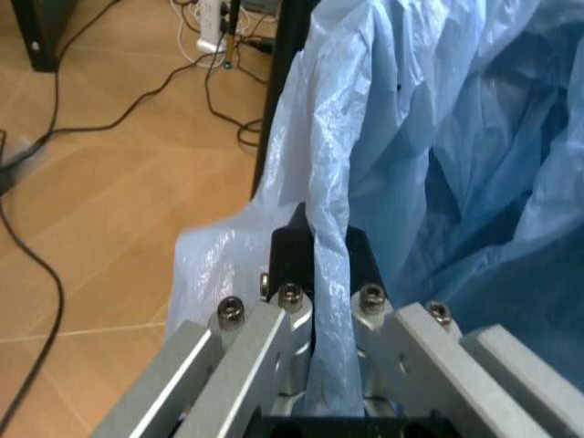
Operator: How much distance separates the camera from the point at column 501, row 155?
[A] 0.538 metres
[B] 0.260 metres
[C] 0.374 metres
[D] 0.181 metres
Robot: [D]
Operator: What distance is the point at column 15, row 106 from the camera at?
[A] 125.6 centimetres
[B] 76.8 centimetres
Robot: [B]
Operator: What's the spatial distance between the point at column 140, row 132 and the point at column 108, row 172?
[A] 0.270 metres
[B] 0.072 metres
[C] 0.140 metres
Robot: [C]
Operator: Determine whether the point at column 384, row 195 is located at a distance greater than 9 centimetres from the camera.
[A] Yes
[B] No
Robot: [A]
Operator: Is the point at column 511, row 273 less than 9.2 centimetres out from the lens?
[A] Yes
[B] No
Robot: [B]
